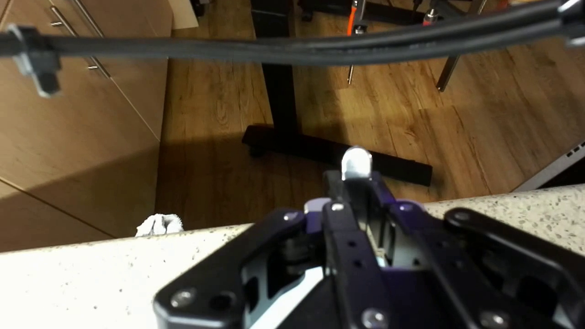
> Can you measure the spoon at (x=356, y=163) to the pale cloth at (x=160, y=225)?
About 10.1 inches apart.
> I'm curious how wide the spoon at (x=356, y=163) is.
The spoon at (x=356, y=163): about 0.6 inches.
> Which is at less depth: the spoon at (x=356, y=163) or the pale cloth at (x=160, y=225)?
It's the spoon.
